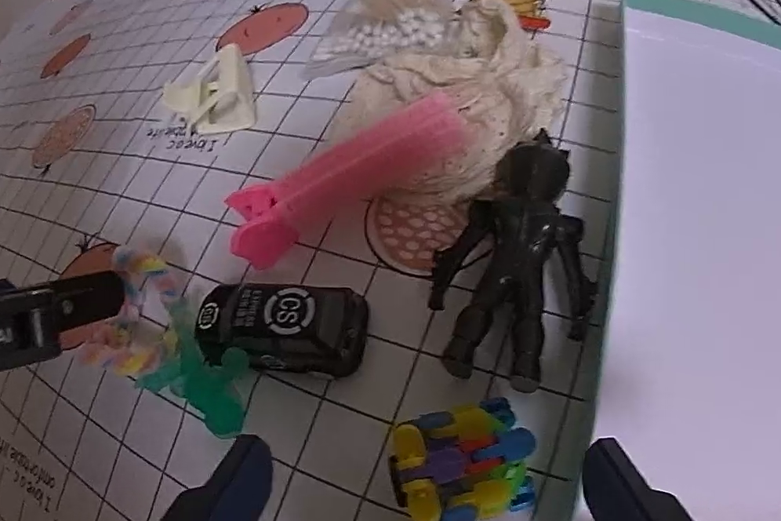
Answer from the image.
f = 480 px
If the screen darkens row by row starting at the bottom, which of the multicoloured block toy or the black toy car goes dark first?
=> The multicoloured block toy.
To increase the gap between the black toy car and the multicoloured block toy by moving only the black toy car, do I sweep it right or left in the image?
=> Left.
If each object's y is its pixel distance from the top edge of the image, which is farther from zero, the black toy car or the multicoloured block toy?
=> The multicoloured block toy.
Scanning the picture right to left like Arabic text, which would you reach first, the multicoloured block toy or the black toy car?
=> The multicoloured block toy.
